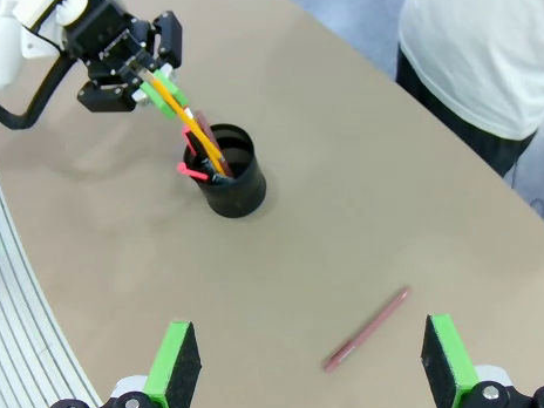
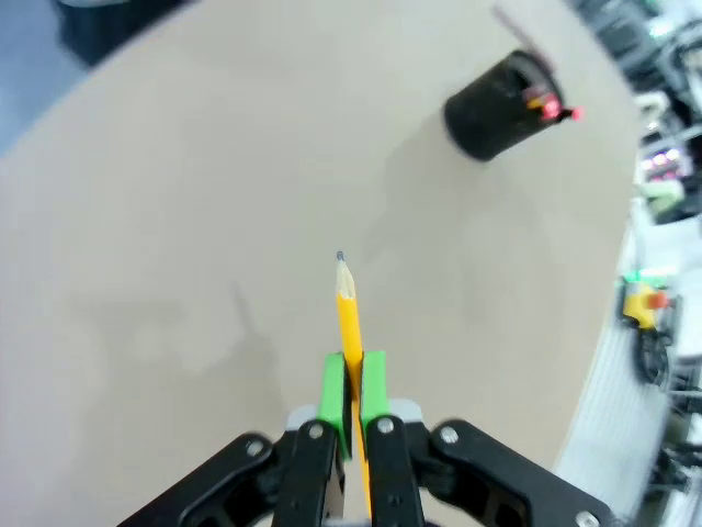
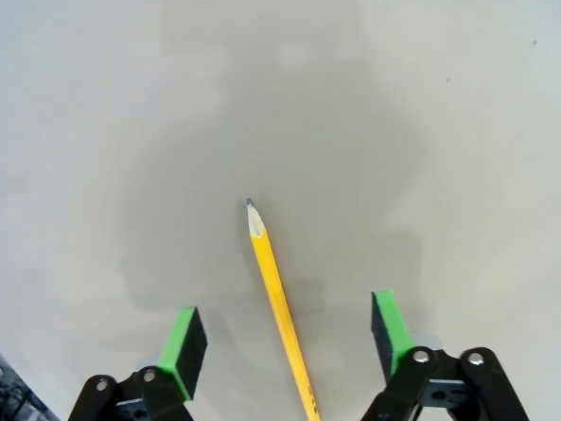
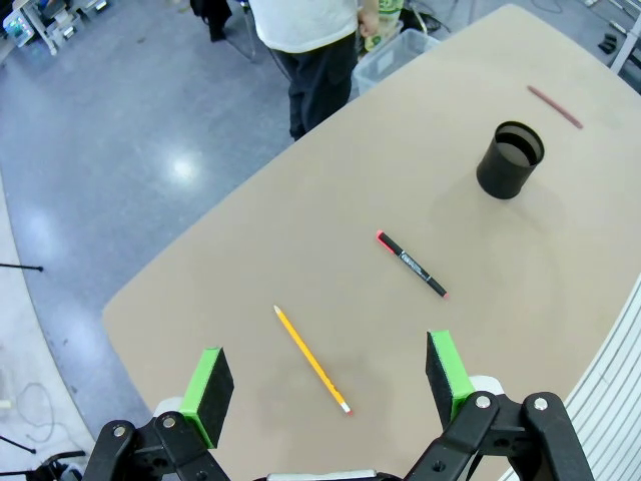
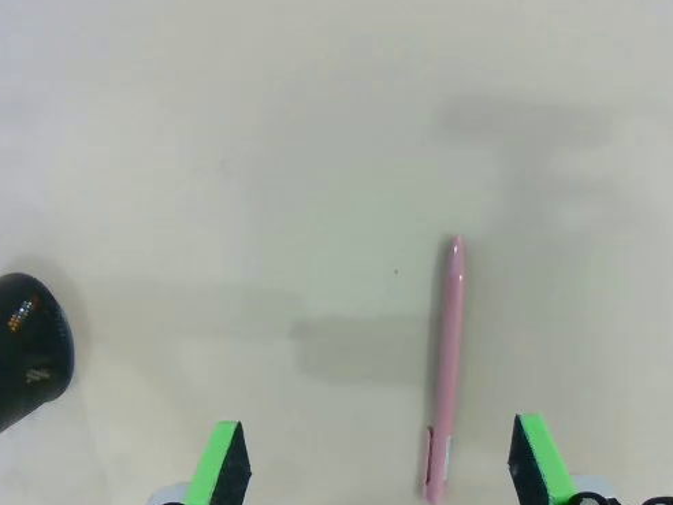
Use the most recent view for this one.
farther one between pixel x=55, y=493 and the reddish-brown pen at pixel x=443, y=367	pixel x=55, y=493
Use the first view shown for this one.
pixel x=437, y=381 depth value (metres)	0.110
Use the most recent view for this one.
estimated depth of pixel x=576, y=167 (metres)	0.211
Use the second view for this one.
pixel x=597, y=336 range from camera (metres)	0.449
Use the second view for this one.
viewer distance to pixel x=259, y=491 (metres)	0.096
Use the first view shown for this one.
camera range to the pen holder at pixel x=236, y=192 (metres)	0.495
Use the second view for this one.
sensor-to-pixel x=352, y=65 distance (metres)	0.347
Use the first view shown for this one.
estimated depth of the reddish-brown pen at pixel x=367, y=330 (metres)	0.471
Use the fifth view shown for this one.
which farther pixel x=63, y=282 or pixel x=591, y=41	pixel x=63, y=282
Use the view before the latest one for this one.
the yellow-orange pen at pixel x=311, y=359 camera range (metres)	0.478
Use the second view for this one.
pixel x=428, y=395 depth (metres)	0.326
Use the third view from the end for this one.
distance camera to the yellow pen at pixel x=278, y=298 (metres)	0.161
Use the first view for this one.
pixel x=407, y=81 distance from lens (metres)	0.825
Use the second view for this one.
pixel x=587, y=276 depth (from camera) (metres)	0.455
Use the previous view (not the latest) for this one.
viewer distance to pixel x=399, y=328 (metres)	0.486
